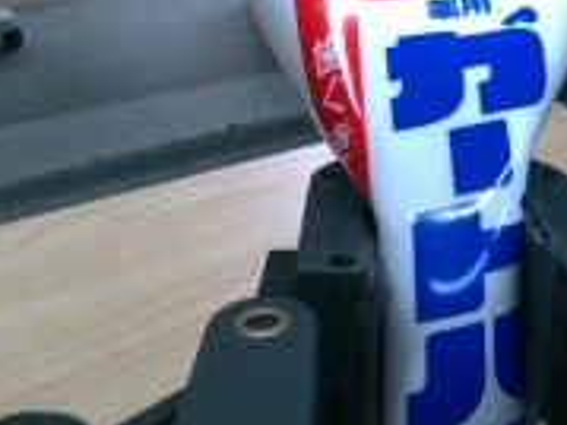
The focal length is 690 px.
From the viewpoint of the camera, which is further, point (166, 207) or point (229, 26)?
point (229, 26)

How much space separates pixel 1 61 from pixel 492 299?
6.500 feet

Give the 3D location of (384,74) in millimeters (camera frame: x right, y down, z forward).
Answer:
(12, -17, 82)

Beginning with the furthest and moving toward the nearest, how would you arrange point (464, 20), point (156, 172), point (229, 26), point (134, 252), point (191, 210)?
1. point (229, 26)
2. point (156, 172)
3. point (191, 210)
4. point (134, 252)
5. point (464, 20)

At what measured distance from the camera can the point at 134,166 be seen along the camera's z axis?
154.0 cm

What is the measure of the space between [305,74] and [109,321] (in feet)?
1.02

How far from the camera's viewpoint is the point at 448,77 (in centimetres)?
8.2

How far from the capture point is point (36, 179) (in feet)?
4.92

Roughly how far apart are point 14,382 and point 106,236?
0.10 metres

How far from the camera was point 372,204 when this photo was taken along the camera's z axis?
8.7cm

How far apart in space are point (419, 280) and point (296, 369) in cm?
2.7

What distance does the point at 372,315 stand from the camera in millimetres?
80

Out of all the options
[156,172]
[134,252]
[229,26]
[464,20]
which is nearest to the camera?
[464,20]

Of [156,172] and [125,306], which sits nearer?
[125,306]

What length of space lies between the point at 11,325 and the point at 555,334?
0.34 metres

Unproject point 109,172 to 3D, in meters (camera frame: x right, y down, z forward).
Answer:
(-0.366, -0.087, 1.520)

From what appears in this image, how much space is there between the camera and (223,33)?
2.04 m

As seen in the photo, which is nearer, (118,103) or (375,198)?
(375,198)

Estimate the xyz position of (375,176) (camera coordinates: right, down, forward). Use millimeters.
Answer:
(12, -5, 85)

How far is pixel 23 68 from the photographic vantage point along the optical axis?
1.85 metres

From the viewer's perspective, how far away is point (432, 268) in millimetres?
85

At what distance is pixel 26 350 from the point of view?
35.9cm

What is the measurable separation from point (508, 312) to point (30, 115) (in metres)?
1.72
